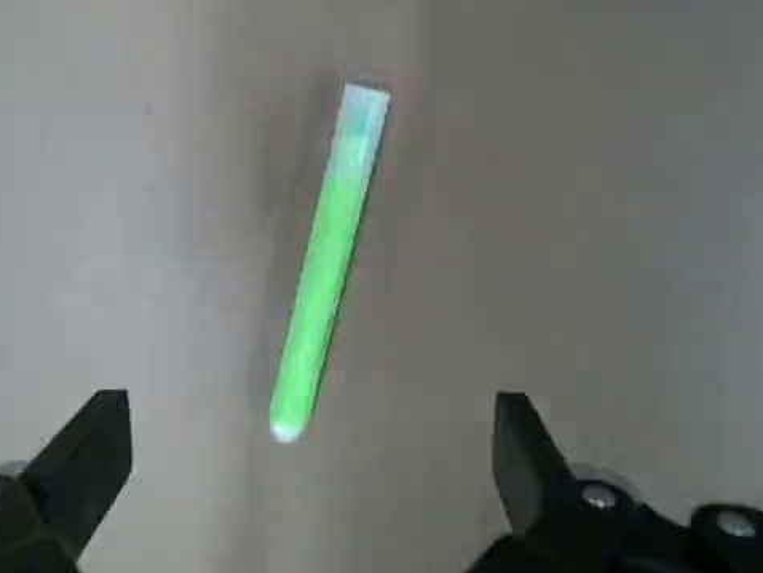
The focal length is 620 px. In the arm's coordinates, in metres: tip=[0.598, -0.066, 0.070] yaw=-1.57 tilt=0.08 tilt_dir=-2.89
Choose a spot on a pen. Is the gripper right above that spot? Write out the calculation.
Pen: pixel (324, 262)
Going straight down, the gripper lands at: (325, 306)
Gap right in the picture ≈ 0.000 m
Gap up in the picture ≈ 0.017 m
Picture right, in the arm's axes = (cos(yaw), sin(yaw)) = (cos(-1.57), sin(-1.57)) = (0.001, -1.000)
Picture up, in the arm's axes = (-sin(yaw), cos(yaw)) = (1.000, 0.001)
Move = gap right · picture right + gap up · picture up = 0.000 · (0.001, -1.000) + 0.017 · (1.000, 0.001) = (0.017, 0.000) m
Target = tip + move = (0.598, -0.066) + (0.017, 0.000) = (0.615, -0.066) m
Distance to move = √(0.017² + 0.000²) = 0.017 m
Lined up (within 0.02 m)? 0.017 < 0.02, so yes
